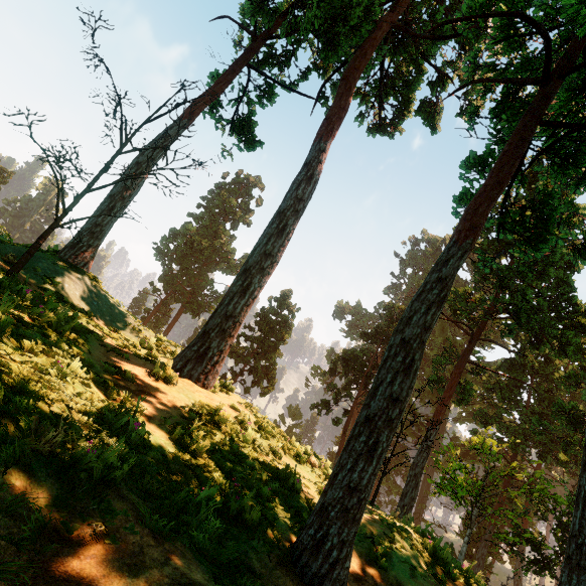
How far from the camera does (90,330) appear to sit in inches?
335

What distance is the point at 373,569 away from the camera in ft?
20.4

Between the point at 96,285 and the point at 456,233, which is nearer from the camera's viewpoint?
the point at 456,233

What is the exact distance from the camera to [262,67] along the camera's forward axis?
21.8m

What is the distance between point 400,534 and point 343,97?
50.2 feet

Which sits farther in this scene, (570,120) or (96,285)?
(96,285)

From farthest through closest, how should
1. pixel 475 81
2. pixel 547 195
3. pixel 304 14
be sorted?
1. pixel 304 14
2. pixel 475 81
3. pixel 547 195

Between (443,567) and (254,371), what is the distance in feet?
104

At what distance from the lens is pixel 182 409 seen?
750cm

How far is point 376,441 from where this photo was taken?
4.97 metres

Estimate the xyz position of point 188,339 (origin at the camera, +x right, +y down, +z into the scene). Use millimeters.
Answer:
(-21510, 9618, 67677)

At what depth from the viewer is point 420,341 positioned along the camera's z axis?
18.2ft

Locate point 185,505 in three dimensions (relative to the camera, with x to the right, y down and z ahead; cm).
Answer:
(-127, 253, 394)

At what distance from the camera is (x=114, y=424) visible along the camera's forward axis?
14.2 ft

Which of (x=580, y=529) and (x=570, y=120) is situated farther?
(x=570, y=120)

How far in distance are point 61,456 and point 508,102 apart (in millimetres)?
14352

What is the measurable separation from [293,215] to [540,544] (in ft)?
92.0

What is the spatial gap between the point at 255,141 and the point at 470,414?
194ft

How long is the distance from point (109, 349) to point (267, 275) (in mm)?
5202

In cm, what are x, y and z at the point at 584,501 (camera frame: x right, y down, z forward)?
(804, 575, 882)

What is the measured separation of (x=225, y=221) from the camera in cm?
5646

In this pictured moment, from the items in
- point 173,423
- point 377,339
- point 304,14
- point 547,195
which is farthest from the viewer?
point 377,339

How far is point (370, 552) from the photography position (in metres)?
6.58
